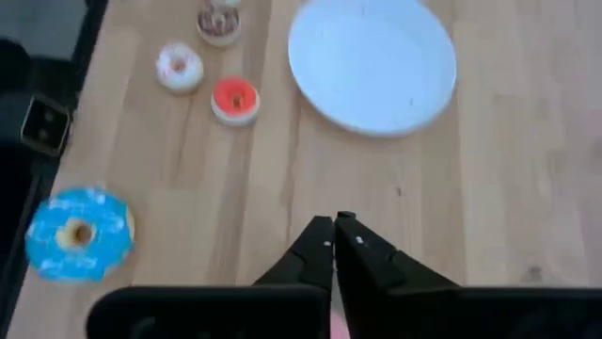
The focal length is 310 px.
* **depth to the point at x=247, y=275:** 0.290 metres
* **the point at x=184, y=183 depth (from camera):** 0.305 metres
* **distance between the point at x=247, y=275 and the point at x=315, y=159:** 0.135 metres
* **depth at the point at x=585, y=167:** 0.362 metres
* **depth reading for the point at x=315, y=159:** 0.327 metres
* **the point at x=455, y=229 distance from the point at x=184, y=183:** 0.288 metres
